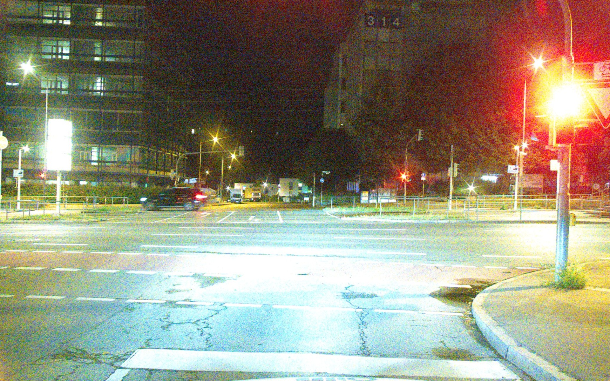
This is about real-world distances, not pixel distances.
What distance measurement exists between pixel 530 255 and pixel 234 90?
18.6 m

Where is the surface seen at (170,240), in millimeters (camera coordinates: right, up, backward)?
(-4171, -1511, -15341)

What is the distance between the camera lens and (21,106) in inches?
2309

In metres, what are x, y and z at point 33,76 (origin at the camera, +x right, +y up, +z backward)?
(-31.62, 12.17, -58.75)

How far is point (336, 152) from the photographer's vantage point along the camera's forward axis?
58.2 meters

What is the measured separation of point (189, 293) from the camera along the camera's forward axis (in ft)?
25.0

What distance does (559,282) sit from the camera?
8592 millimetres

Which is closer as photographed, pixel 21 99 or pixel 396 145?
pixel 396 145

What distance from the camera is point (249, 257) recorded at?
1181cm

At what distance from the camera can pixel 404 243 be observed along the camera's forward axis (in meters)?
15.7

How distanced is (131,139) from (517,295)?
2195 inches

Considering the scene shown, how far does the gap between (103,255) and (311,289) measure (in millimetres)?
5807

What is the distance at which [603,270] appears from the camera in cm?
1019

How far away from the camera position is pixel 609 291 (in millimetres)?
8085

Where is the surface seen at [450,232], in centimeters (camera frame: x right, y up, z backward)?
(522, -161, -1905)

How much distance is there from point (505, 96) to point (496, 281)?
46.9 m

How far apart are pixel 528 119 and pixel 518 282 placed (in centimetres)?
4524

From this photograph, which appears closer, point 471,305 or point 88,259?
point 471,305

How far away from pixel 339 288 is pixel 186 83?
2981 inches

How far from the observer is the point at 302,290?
8054mm

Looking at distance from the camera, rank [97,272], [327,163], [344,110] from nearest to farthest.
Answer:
[97,272], [327,163], [344,110]

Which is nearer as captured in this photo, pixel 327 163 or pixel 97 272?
pixel 97 272

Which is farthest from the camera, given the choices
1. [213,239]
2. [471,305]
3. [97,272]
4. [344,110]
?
[344,110]
